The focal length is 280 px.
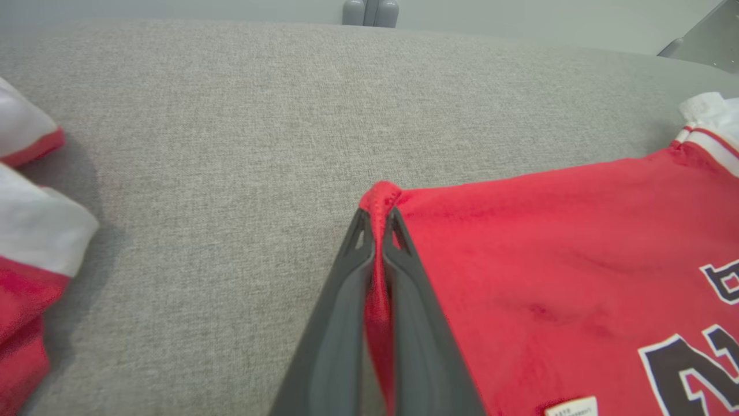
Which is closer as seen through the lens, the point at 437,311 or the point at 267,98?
the point at 437,311

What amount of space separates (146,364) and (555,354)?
0.170 meters

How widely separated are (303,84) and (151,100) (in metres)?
0.088

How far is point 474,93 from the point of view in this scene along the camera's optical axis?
0.211 m

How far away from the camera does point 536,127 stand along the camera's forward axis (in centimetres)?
20.2

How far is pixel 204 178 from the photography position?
139 mm

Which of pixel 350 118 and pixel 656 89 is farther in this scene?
pixel 656 89

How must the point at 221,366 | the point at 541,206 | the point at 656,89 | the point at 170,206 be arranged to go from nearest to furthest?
the point at 221,366
the point at 170,206
the point at 541,206
the point at 656,89

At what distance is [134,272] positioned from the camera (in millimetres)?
114

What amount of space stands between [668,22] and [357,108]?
104.6cm

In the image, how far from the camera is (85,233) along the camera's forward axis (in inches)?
3.90

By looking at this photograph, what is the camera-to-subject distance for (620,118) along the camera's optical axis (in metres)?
0.231

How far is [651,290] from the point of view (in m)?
0.151

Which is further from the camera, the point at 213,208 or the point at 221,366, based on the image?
the point at 213,208

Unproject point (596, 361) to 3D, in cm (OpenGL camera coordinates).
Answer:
(10.8, -7.7, -12.8)

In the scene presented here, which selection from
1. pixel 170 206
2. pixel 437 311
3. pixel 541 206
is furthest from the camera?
pixel 541 206

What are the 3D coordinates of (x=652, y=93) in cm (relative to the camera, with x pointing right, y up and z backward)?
(28.7, 10.7, -27.1)

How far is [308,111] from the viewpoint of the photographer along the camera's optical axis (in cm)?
17.2

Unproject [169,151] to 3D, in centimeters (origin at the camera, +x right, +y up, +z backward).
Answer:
(-10.3, 2.5, -14.3)

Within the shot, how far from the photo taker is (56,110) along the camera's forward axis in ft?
0.474

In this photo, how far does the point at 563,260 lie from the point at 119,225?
0.218 meters

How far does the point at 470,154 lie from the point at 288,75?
0.130 metres

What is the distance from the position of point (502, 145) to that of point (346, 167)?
0.107 m
